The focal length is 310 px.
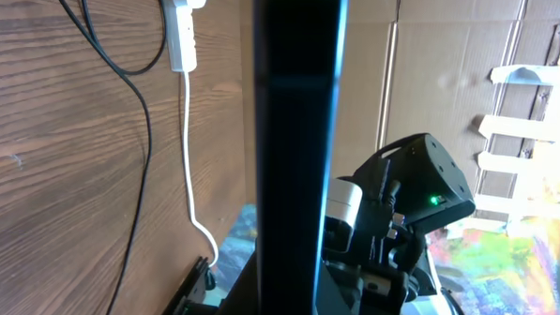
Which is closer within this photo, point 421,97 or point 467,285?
point 421,97

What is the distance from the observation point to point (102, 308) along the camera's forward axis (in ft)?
1.26

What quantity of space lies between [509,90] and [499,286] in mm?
663

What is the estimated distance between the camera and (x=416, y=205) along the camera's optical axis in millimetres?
234

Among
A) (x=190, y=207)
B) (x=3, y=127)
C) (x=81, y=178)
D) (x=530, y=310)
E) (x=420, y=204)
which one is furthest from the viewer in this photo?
(x=530, y=310)

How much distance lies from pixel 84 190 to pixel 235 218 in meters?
0.64

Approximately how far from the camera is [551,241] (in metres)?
0.97

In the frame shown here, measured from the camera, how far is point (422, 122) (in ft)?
2.99

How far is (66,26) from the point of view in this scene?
0.31 m

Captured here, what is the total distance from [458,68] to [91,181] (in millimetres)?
915

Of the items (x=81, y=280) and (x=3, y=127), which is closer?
(x=3, y=127)

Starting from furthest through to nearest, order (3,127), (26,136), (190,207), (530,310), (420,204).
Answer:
(530,310) > (190,207) > (26,136) > (3,127) > (420,204)

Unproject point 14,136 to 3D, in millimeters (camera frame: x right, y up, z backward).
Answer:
(-236, 19, -262)

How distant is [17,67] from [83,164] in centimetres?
11.9

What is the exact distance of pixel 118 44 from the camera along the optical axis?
0.39 meters

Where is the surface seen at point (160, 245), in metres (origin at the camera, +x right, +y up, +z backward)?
(-0.205, -0.151, -0.516)

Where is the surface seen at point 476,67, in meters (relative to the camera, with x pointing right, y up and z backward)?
(0.540, 0.248, -0.842)

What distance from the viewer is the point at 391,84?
89.0cm

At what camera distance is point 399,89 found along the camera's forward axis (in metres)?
0.89

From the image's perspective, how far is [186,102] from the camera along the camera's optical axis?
57.4cm

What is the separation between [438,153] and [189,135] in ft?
1.56

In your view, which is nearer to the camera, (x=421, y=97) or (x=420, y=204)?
(x=420, y=204)

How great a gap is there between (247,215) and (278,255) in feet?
3.45
